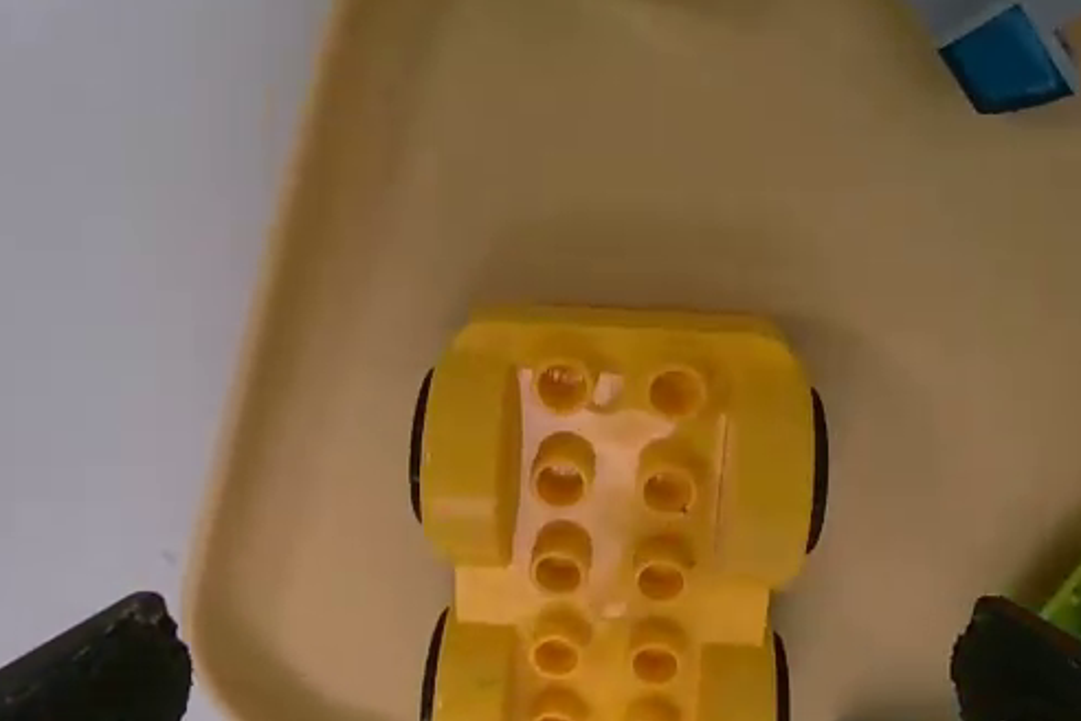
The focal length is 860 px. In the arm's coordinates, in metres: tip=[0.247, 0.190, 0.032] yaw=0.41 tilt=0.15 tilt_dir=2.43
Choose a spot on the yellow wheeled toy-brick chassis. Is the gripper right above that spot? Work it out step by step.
Yellow wheeled toy-brick chassis: at (609, 559)
Spot straight below the gripper: (581, 475)
Gap right in the image ≈ 0.005 m
Gap up in the image ≈ -0.016 m
Image right, in the arm's axes = (cos(yaw), sin(yaw)) = (cos(0.41), sin(0.41)) = (0.917, 0.399)
Image up, in the arm's axes = (-sin(yaw), cos(yaw)) = (-0.399, 0.917)
Move = gap right · image right + gap up · image up = 0.005 · (0.917, 0.399) + (-0.016) · (-0.399, 0.917) = (0.011, -0.013) m
Goal = tip + move = (0.247, 0.190) + (0.011, -0.013) = (0.258, 0.177) m
Length of the move = √(0.011² + (-0.013)²) = 0.017 m
Lined up (within 0.02 m)? 0.017 < 0.02, so yes
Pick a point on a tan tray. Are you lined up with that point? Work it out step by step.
Tan tray: at (675, 170)
Spot straight below the gripper: (581, 475)
Gap right in the image ≈ 0.015 m
Gap up in the image ≈ 0.044 m
Image right, in the arm's axes = (cos(yaw), sin(yaw)) = (cos(0.41), sin(0.41)) = (0.917, 0.399)
Image up, in the arm's axes = (-sin(yaw), cos(yaw)) = (-0.399, 0.917)
Move = gap right · image right + gap up · image up = 0.015 · (0.917, 0.399) + 0.044 · (-0.399, 0.917) = (-0.004, 0.046) m
Goal = tip + move = (0.247, 0.190) + (-0.004, 0.046) = (0.243, 0.236) m
Length of the move = √((-0.004)² + 0.046²) = 0.046 m
Lined up (within 0.02 m)? 0.046 ≥ 0.02, so no
